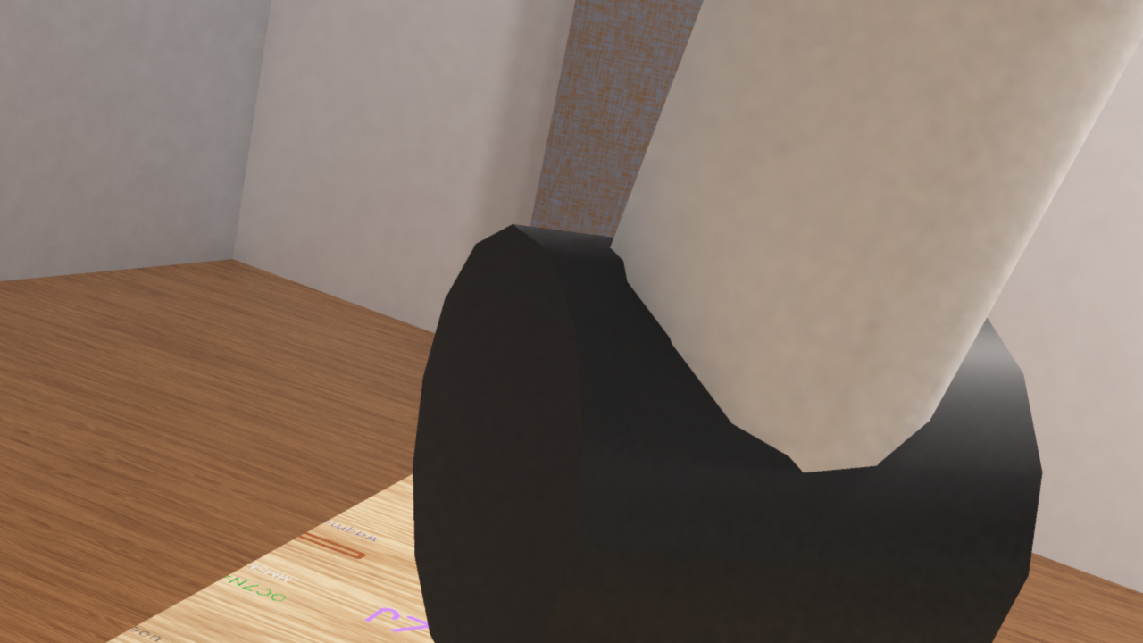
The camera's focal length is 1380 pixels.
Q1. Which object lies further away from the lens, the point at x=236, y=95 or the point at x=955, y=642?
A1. The point at x=236, y=95.

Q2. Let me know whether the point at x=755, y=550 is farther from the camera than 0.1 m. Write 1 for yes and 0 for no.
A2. 1

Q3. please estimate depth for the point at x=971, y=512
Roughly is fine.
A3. 0.29 m.

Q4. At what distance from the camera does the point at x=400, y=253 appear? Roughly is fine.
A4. 4.22 m.

